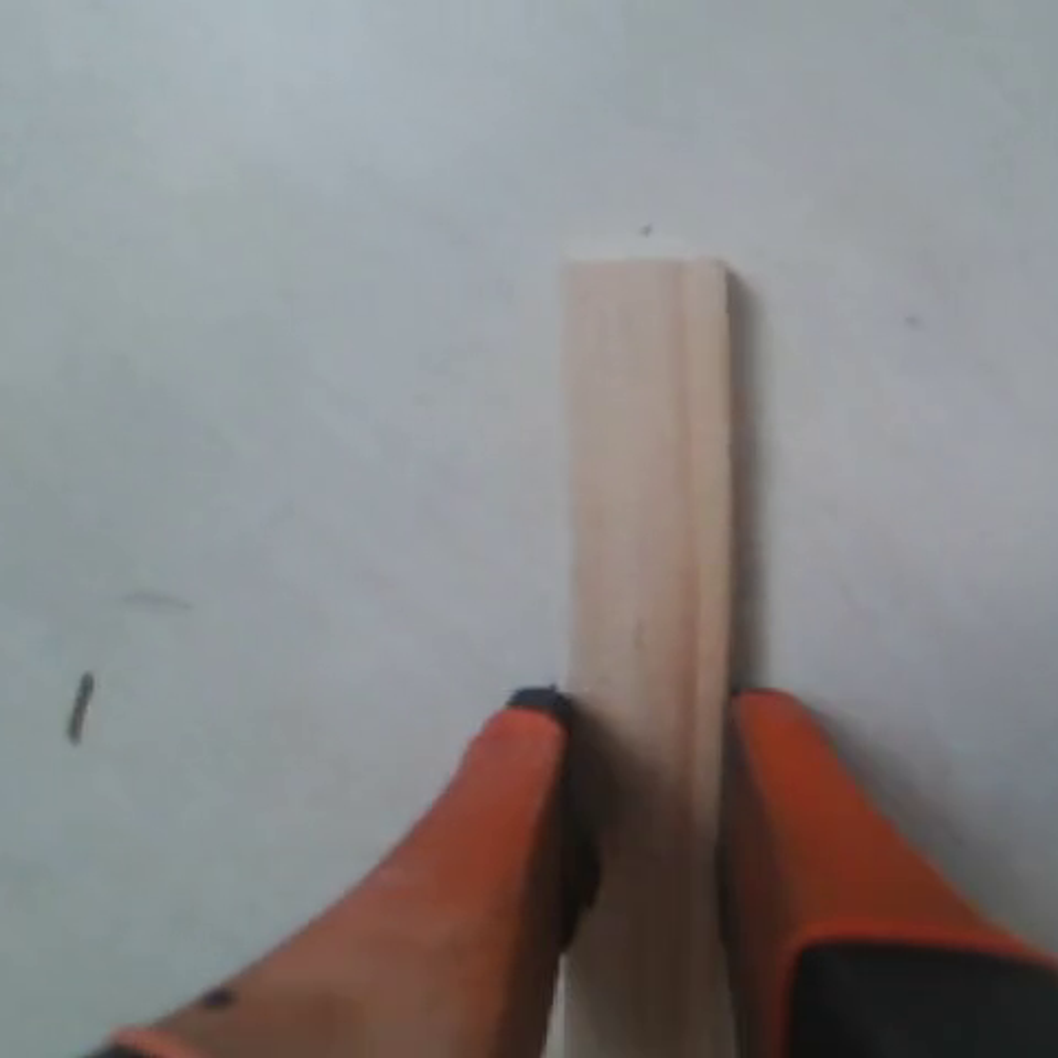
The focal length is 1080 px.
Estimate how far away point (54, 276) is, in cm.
11.8
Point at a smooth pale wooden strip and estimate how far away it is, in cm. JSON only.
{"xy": [644, 320], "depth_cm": 11.2}
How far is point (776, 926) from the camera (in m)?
0.077
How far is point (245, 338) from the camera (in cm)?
11.7
